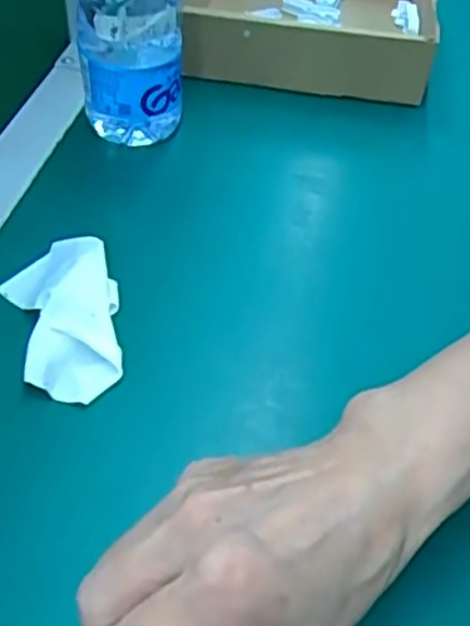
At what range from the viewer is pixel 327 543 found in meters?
0.235

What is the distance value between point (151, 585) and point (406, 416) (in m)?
0.109

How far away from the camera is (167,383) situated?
0.364m

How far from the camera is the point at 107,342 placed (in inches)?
14.51

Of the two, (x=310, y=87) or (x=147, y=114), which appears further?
(x=310, y=87)

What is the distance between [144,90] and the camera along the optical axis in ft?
1.511

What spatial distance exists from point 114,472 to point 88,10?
10.72 inches

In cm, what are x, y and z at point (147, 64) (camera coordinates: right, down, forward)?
(-5.4, -15.5, 44.8)

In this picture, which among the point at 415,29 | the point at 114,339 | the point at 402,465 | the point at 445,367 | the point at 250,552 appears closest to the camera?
the point at 250,552

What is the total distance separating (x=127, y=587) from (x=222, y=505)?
0.043 meters

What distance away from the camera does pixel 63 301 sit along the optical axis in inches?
14.77

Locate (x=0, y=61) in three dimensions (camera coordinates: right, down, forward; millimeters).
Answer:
(-194, -209, 606)

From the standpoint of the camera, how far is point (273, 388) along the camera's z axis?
0.367 meters

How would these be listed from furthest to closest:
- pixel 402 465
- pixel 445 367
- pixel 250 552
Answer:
pixel 445 367 > pixel 402 465 > pixel 250 552

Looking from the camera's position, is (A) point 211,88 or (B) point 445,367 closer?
(B) point 445,367

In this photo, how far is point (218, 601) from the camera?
220 mm

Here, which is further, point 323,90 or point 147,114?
point 323,90

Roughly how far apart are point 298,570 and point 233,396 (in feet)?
0.465

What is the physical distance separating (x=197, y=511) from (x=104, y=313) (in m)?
0.165

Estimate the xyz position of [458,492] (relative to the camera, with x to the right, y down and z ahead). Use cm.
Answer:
(8.0, 6.5, 25.7)

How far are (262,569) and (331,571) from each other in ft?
0.079

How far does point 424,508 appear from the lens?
0.251 metres

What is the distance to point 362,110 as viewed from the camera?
553mm
